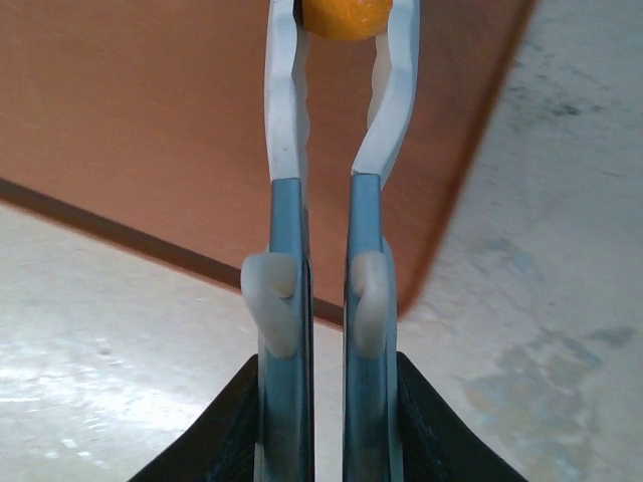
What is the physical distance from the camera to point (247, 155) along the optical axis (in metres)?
0.20

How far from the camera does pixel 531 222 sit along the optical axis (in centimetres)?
23.2

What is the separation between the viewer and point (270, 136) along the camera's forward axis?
8.9 cm

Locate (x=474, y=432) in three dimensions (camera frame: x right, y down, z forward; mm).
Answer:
(92, 116, 234)

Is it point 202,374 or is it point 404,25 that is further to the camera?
point 202,374

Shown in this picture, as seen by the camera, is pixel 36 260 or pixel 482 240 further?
pixel 482 240

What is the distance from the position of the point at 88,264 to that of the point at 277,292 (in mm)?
165

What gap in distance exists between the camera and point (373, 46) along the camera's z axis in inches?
8.25

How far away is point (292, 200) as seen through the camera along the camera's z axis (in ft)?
0.28

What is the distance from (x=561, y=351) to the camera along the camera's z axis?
23.9cm

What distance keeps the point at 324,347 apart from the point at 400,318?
46mm

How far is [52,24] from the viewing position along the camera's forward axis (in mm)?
188

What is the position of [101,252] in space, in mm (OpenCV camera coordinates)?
(-112, 7, 199)

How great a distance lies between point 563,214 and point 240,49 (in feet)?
0.68

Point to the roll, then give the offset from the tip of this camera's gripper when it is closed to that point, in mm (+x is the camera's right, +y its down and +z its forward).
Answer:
[347, 15], offset (6, -94, 12)

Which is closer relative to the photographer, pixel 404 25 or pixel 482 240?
pixel 404 25

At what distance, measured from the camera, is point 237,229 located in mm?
205

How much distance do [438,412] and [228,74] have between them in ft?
0.62
